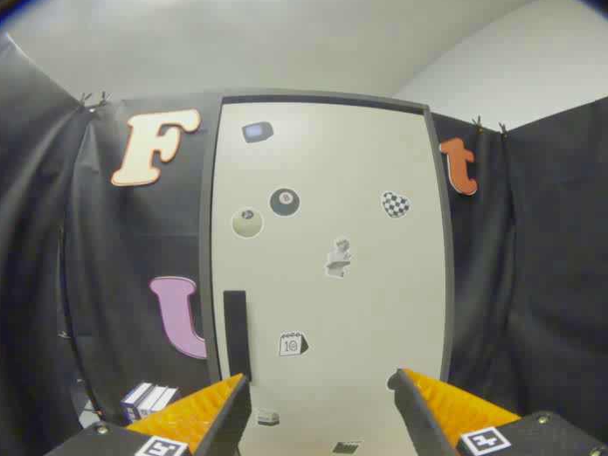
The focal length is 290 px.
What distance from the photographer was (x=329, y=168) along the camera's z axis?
41.1cm

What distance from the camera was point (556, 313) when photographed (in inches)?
28.16

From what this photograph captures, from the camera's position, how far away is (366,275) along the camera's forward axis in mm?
378

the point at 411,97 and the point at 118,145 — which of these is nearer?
the point at 118,145

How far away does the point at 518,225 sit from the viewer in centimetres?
98.7

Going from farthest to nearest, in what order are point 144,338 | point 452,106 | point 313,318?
1. point 452,106
2. point 144,338
3. point 313,318

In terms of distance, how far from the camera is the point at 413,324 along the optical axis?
0.365 metres

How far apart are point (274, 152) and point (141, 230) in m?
0.655

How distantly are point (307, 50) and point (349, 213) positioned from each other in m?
2.440

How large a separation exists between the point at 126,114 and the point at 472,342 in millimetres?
1764

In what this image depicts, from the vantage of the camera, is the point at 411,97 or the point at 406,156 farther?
the point at 411,97

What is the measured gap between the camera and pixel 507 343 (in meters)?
0.894

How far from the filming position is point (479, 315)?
0.948 meters

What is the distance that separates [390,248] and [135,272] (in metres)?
0.787

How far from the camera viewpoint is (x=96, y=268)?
30.06 inches

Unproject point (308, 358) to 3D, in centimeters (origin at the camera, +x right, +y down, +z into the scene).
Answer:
(0.5, 19.8, 34.4)

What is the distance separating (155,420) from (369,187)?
398 millimetres

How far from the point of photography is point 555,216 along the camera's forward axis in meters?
0.801

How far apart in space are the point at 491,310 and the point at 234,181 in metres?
1.149

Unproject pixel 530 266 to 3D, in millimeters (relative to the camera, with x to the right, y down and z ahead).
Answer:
(917, 141, 890)

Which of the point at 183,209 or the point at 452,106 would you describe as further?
the point at 452,106

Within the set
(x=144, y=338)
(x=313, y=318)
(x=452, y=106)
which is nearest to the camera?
(x=313, y=318)

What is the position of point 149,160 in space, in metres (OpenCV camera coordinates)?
(-0.538, -0.288, 0.883)
